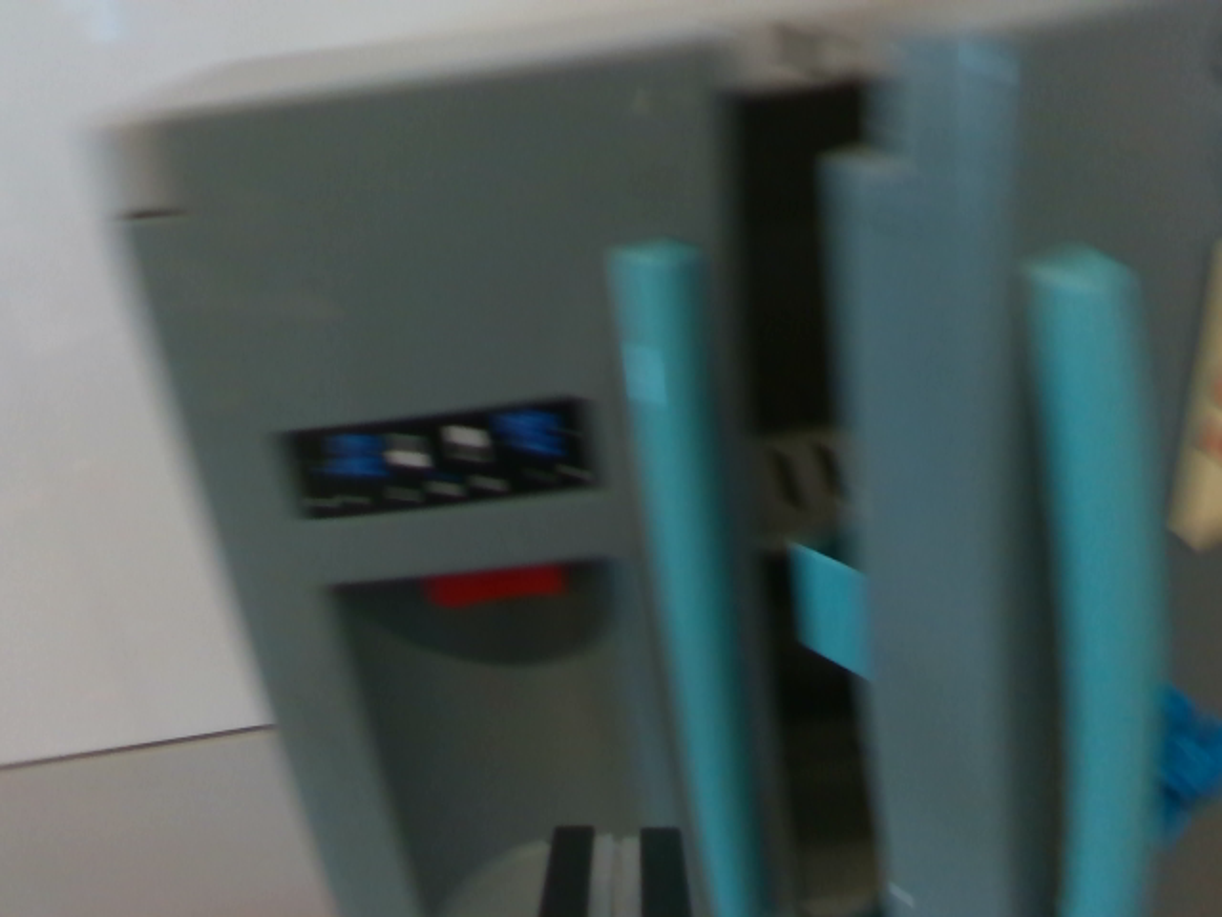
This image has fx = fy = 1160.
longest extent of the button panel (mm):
85
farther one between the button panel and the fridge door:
button panel
